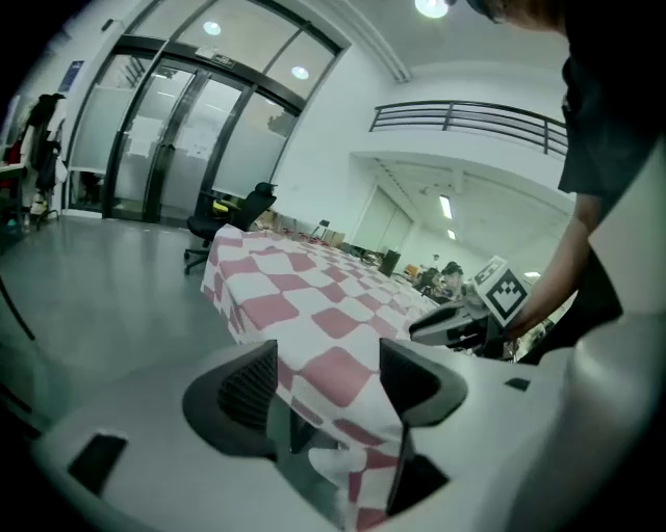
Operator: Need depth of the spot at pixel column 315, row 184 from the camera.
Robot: 269.6 centimeters
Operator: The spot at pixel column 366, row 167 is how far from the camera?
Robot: 321.2 centimeters
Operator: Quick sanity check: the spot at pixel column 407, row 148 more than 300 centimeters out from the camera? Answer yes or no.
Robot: No
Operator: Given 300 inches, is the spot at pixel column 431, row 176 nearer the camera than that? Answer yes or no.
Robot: Yes
